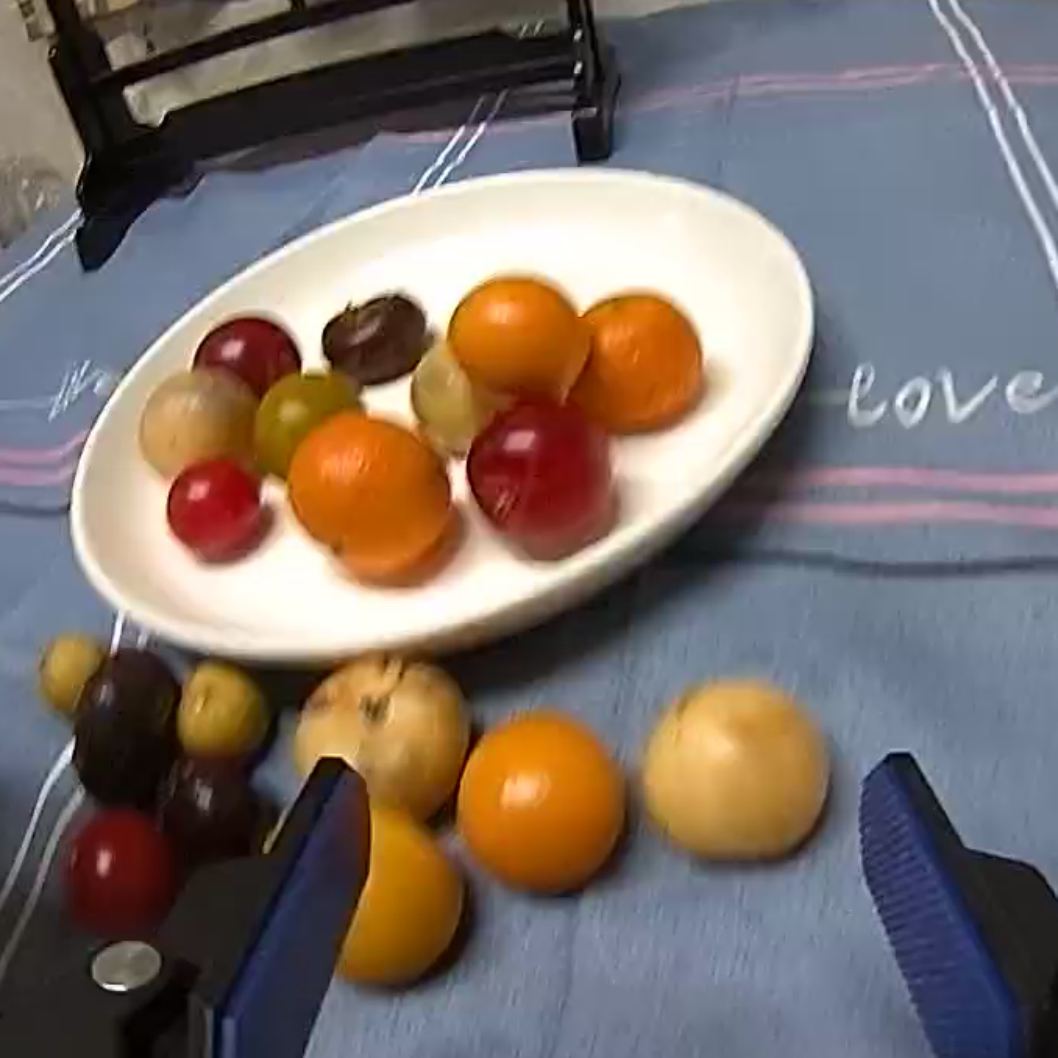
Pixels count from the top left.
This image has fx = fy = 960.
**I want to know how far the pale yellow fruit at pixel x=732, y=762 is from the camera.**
Roughly 18.0 centimetres.

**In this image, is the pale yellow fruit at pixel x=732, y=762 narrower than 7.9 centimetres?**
Yep.

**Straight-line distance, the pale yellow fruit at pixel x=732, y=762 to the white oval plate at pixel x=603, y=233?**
Roughly 25.2 centimetres.

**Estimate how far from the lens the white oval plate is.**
Roughly 37.0 centimetres.

